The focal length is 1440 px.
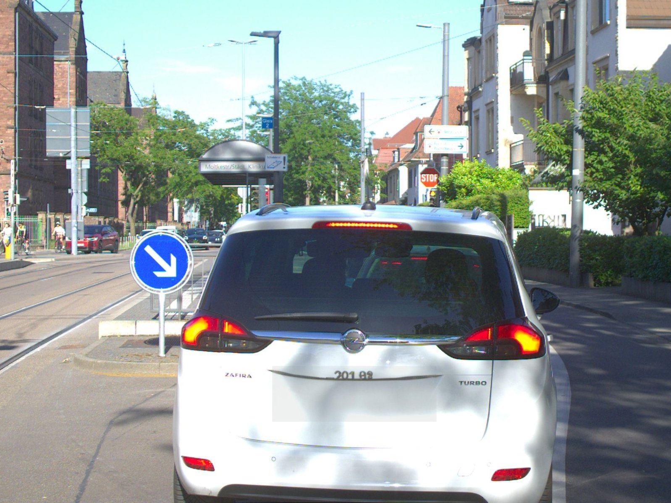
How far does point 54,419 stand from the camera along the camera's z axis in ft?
37.3

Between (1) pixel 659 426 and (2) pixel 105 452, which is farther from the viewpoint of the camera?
(1) pixel 659 426

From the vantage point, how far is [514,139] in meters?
66.8

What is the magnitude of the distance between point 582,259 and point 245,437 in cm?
3028

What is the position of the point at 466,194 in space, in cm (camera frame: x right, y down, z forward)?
(538, -233, 5897)

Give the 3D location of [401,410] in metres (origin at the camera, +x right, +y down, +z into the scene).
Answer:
(0.29, 0.69, 6.25)

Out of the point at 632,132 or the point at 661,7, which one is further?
the point at 661,7

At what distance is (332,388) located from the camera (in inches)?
251

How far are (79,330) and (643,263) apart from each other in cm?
1389

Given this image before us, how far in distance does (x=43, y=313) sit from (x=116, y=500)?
1757 centimetres

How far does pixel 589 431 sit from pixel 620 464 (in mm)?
1612

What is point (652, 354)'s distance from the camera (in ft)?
59.1

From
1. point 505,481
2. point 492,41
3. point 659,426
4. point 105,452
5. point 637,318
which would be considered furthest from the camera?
point 492,41

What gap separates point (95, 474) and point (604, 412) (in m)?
5.18

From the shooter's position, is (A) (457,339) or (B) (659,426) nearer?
(A) (457,339)

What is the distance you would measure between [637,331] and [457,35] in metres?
38.6

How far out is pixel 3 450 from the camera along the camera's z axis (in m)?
9.81

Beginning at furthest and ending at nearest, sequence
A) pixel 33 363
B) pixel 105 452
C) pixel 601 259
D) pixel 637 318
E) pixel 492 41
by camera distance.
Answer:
pixel 492 41 > pixel 601 259 > pixel 637 318 > pixel 33 363 > pixel 105 452

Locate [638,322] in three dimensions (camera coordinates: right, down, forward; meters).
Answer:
(5.04, 1.17, 23.90)

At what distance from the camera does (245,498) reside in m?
6.35

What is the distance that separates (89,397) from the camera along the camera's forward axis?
12.7 m

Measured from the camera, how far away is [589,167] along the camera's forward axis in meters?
34.5

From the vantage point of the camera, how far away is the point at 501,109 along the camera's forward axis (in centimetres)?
6987
